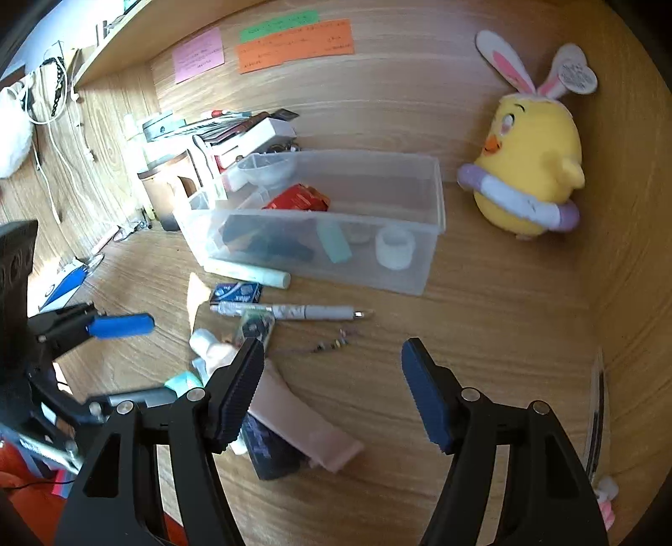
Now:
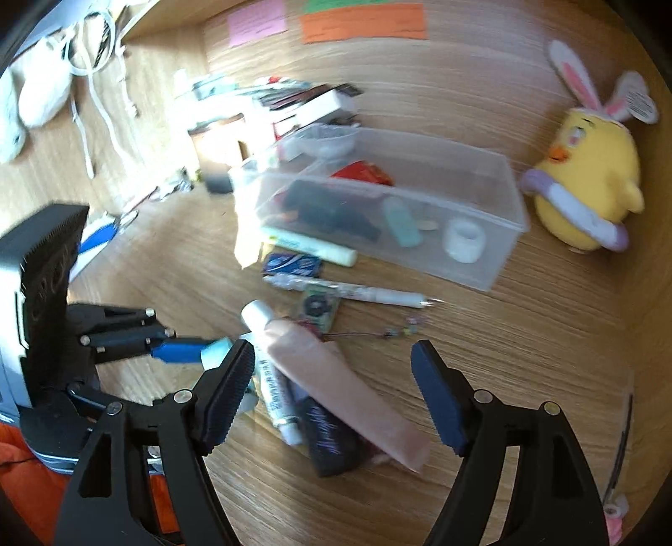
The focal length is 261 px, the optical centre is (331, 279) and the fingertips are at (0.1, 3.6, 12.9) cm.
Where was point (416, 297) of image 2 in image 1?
[347, 310]
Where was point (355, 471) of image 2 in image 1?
[295, 473]
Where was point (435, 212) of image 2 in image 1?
[364, 226]
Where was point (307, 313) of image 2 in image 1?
[245, 336]
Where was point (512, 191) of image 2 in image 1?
[434, 193]
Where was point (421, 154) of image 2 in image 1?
[354, 169]
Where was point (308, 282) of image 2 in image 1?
[247, 307]
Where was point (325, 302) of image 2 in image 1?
[261, 324]
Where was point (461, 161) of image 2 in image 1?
[394, 170]
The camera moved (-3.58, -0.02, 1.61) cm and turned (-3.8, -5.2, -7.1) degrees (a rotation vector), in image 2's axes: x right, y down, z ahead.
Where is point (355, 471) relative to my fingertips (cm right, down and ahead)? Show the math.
In image 1: (295, 473)
Lens distortion: too large to triangulate
Depth ≈ 11.8 cm
Right of the camera ≈ 1.4 cm
Down from the camera ≈ 10.9 cm
From the fingertips = (right, down, depth) − fingertips = (1.4, 10.9, 11.8) − (0.1, 3.6, 12.9) = (1.3, 7.3, -1.1) cm
Between the fingers? no
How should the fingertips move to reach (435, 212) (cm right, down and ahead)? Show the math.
In image 1: (364, 226)
Lens distortion: too large to triangulate
Depth ≈ 16.6 cm
Right of the camera ≈ 7.2 cm
Down from the camera ≈ -4.6 cm
From the fingertips = (right, down, depth) − fingertips = (7.2, -4.6, 16.6) − (0.1, 3.6, 12.9) = (7.1, -8.2, 3.7) cm
Between the fingers? no
